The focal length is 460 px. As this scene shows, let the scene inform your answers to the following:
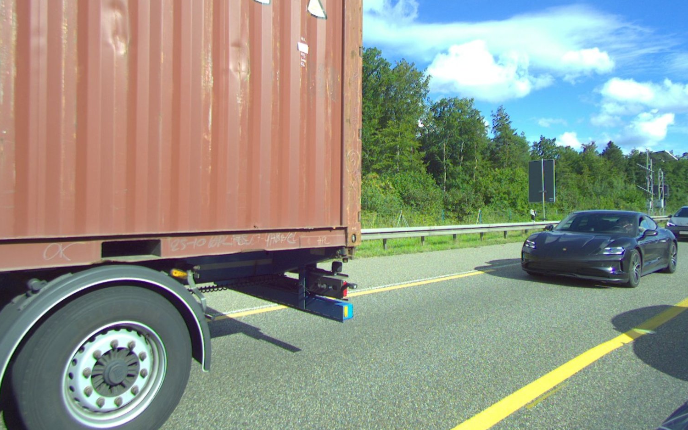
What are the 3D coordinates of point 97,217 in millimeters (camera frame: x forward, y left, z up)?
(2482, 1398, -17)

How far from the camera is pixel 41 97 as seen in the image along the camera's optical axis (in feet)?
7.37

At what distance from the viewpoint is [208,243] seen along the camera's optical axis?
3.03 metres

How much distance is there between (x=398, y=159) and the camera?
228 feet

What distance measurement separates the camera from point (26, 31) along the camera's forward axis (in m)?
2.18

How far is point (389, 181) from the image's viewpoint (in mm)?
29917

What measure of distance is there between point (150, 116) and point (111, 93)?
0.84ft

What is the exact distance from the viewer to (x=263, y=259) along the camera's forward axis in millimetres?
4509

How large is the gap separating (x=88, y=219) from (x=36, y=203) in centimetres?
27

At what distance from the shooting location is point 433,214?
96.1 feet

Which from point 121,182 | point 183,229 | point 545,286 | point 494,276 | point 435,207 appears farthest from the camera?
point 435,207

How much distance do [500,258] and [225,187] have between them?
10.9 meters

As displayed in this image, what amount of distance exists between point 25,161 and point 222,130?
1.17 meters

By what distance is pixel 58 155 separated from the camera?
2.33 meters

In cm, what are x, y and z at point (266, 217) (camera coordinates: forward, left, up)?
(335, 58, -2)

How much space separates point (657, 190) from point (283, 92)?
157 ft

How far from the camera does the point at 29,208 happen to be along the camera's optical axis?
7.30 ft

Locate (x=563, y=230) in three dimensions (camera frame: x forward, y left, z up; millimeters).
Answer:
(10150, -4661, -299)

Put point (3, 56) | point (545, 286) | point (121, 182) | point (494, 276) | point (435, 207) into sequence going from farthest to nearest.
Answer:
point (435, 207)
point (494, 276)
point (545, 286)
point (121, 182)
point (3, 56)

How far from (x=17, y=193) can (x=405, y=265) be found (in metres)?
9.31

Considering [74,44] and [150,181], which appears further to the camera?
[150,181]

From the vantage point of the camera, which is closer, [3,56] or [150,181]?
[3,56]

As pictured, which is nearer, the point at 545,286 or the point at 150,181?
the point at 150,181
